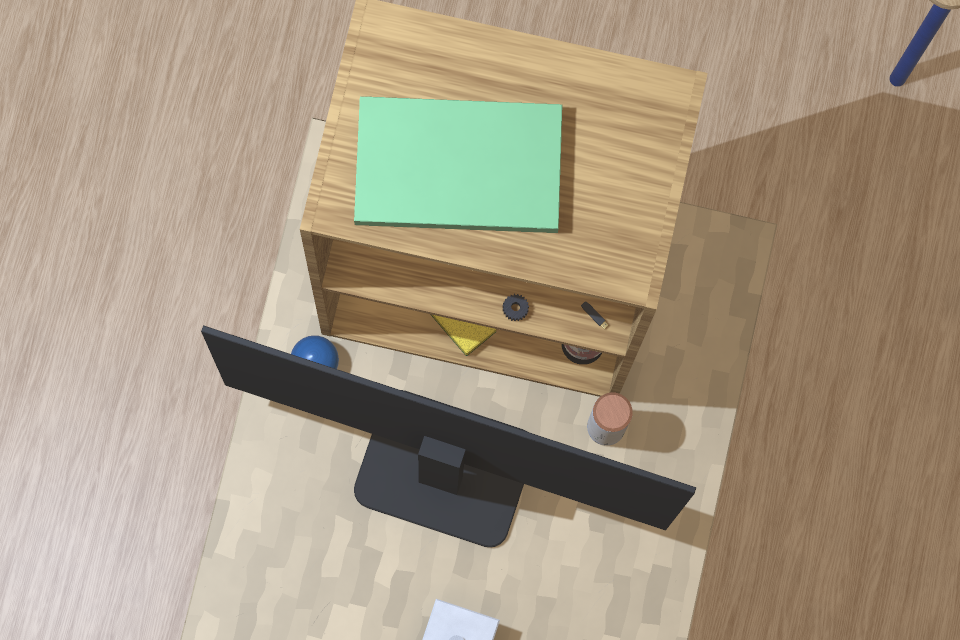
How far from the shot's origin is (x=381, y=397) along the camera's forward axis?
3145mm

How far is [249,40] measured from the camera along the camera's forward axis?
447.2 centimetres

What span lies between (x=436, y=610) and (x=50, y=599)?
1017 millimetres

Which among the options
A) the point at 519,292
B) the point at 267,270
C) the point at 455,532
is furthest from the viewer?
the point at 267,270

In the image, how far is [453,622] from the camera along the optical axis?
11.466 feet

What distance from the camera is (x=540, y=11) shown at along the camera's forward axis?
14.740 ft

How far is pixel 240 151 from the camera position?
4.43 m

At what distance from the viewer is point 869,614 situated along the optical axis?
169.46 inches

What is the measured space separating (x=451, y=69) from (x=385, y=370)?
690mm

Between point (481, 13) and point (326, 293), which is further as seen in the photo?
point (481, 13)

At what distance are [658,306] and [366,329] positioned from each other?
407mm

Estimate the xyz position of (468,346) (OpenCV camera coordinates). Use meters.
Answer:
(-0.016, 0.036, 3.591)

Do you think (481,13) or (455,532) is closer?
(455,532)

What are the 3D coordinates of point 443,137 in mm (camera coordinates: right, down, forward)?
(-42, -209, 3003)

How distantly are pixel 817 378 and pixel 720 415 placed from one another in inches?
31.28

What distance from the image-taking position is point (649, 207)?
9.890 feet

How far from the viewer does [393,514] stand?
11.725 feet
